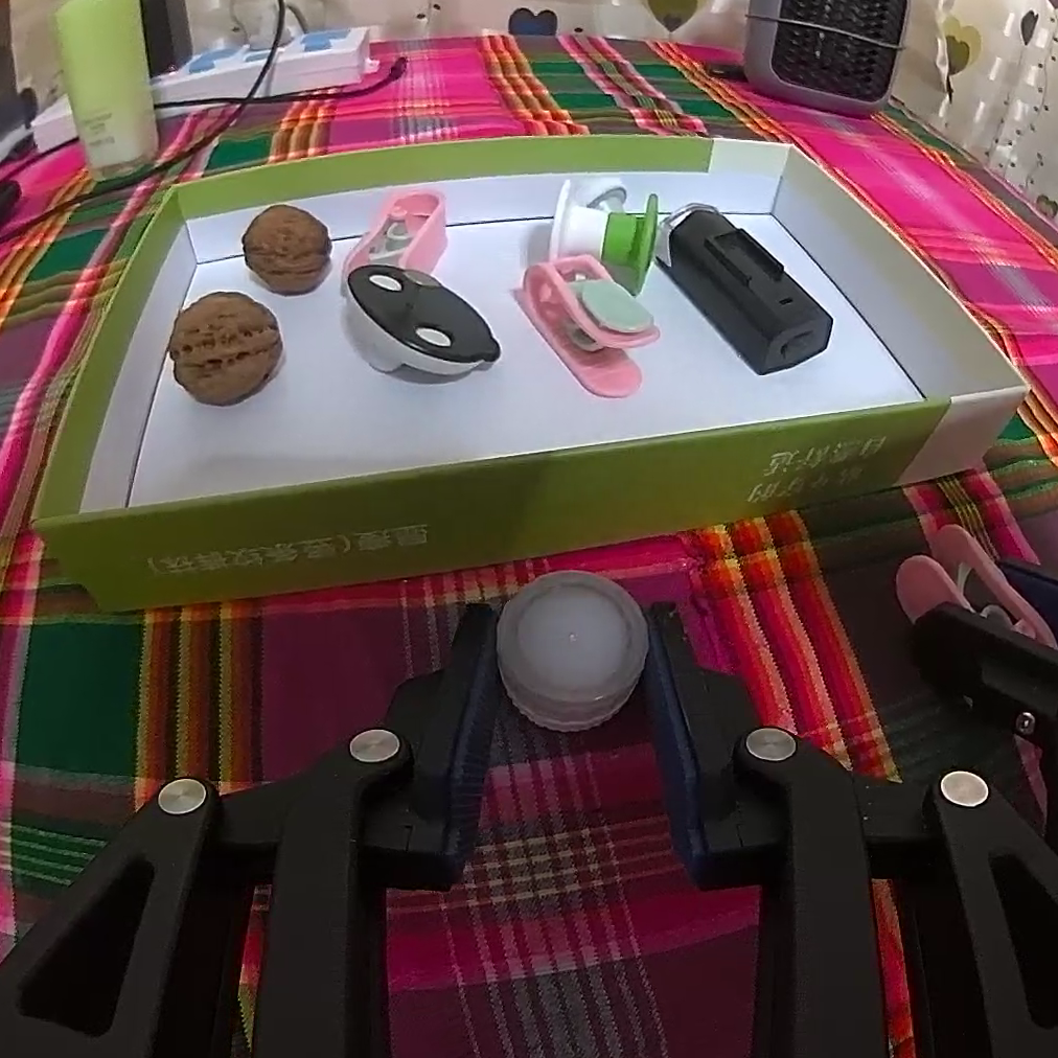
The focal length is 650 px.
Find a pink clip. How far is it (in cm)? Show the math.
Pixel: (566, 315)
Opposite edges: (539, 263), (641, 382)
Size in pixels = sqrt((641 - 539)**2 + (382 - 263)**2) = 157 px
Real size ~ 4.4 cm
Depth = focal length * real size / size in pixels = 650 * 4.4 / 157 = 18.2 cm
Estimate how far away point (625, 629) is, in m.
0.113
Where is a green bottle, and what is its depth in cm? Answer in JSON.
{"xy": [100, 32], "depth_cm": 20.4}
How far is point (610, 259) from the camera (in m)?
0.194
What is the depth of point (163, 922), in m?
0.043
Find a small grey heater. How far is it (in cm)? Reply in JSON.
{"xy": [827, 4], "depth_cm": 32.8}
